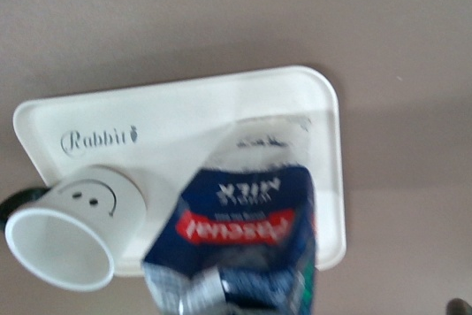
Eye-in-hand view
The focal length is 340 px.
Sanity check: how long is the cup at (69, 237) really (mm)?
I make the cup at (69, 237) about 116 millimeters.
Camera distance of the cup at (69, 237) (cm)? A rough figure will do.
33 centimeters or so.
